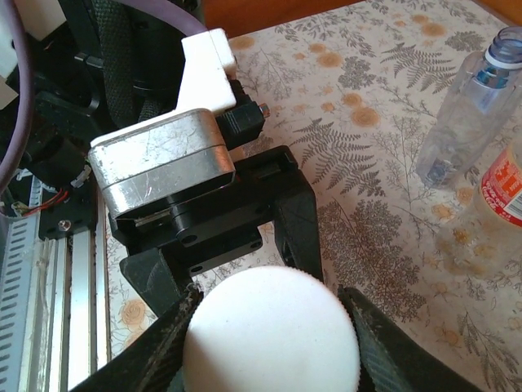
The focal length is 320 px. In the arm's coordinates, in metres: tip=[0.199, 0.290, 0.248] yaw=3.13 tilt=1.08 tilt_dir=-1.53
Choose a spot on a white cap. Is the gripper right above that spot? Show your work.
White cap: pixel (271, 322)
Going straight down, the gripper lands at: (268, 305)
Gap right in the picture ~ 0.002 m
Gap up in the picture ~ -0.011 m
Picture right, in the arm's axes = (cos(yaw), sin(yaw)) = (cos(3.13), sin(3.13)) = (-1.000, 0.012)
Picture up, in the arm's axes = (-sin(yaw), cos(yaw)) = (-0.012, -1.000)
Move = gap right * picture right + gap up * picture up = 0.002 * (-1.000, 0.012) + (-0.011) * (-0.012, -1.000) = (-0.002, 0.011) m
Goal = tip + move = (0.199, 0.290) + (-0.002, 0.011) = (0.197, 0.301) m
Distance to move = sqrt((-0.002)**2 + 0.011**2) = 0.011 m
Lined up (within 0.02 m)? 0.011 < 0.02, so yes
